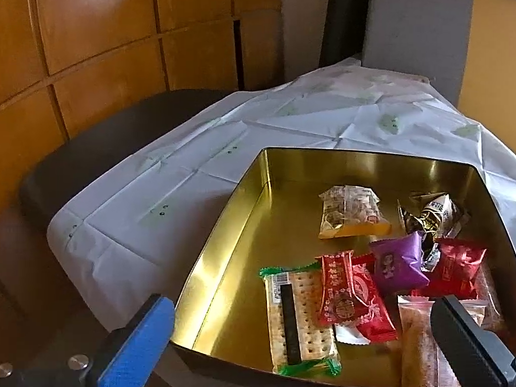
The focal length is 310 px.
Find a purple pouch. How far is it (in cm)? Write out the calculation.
Location: (397, 257)
Edge pixels: (374, 267), (422, 259)
Size in pixels = sqrt((422 - 374)**2 + (267 - 259)**2) = 49 px
Physical size ~ 4.1 cm
Depth = focal length * physical size / size in pixels = 310 * 4.1 / 49 = 25.9 cm
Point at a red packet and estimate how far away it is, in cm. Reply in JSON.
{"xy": [342, 305], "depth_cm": 22.4}
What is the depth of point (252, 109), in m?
0.612
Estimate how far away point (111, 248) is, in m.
0.316
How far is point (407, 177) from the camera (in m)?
0.373
